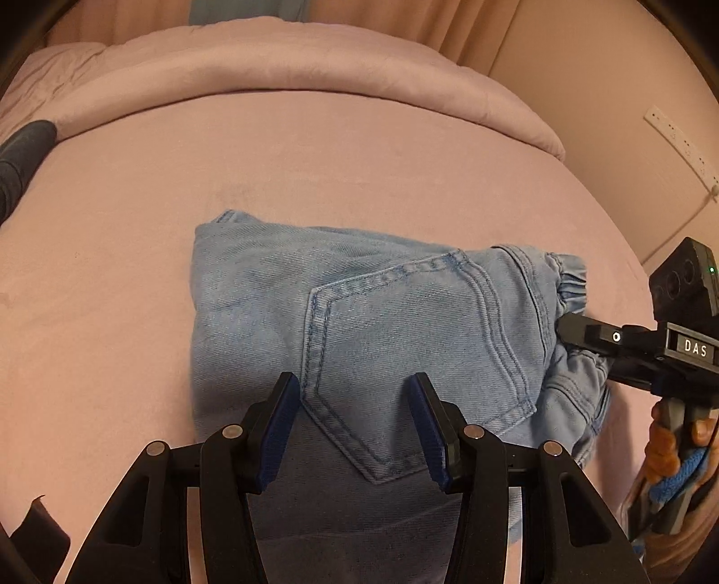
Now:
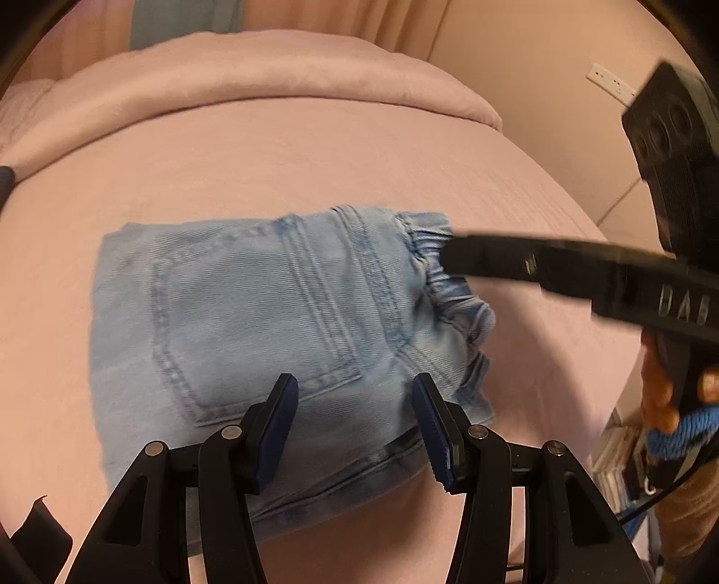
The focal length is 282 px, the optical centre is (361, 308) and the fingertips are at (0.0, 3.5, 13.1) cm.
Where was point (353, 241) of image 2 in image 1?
[526, 282]
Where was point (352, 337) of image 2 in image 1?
[526, 376]
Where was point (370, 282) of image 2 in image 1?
[540, 324]
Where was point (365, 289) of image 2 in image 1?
[537, 330]
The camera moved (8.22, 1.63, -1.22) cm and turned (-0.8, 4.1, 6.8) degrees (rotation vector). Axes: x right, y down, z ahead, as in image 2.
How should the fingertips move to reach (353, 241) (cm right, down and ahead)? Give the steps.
Match in image 1: (526, 282)
Lens distortion: too large to triangulate
Depth ≈ 13.4 cm
Right of the camera = (x − centre x) × depth ÷ focal length = (353 − 361) × 13.4 ÷ 282 = -0.4 cm
Down from the camera = (y − centre y) × depth ÷ focal length = (241 − 308) × 13.4 ÷ 282 = -3.2 cm
From the fingertips = (right, down, depth) − fingertips = (-0.4, -3.2, 13.4) − (0.0, 3.5, 13.1) = (-0.4, -6.7, 0.3) cm
Between the fingers? no
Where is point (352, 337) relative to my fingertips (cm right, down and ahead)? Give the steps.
Match in image 1: (526, 376)
Lens distortion: too large to triangulate
Depth ≈ 12.4 cm
Right of the camera = (x − centre x) × depth ÷ focal length = (352 − 361) × 12.4 ÷ 282 = -0.4 cm
Down from the camera = (y − centre y) × depth ÷ focal length = (337 − 308) × 12.4 ÷ 282 = 1.3 cm
From the fingertips = (right, down, depth) − fingertips = (-0.4, 1.3, 12.4) − (0.0, 3.5, 13.1) = (-0.4, -2.2, -0.7) cm
Between the fingers? no
